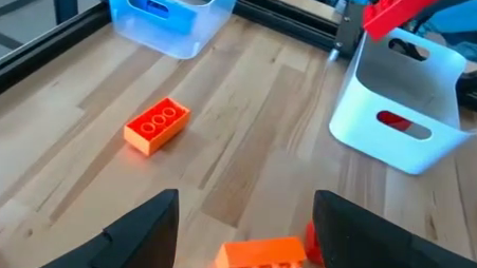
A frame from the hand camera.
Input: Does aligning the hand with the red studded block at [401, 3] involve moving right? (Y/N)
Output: Y.
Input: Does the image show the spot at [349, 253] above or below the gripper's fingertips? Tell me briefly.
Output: In the image, the spot at [349, 253] is below the gripper's fingertips.
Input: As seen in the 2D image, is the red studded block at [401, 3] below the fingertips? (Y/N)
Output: N.
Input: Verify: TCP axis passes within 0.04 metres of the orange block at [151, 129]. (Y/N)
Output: N.
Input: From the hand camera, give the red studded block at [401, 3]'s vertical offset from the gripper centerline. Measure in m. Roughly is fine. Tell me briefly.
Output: That's 0.07 metres up, gripper frame.
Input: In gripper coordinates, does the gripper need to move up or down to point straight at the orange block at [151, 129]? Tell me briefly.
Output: Move down.
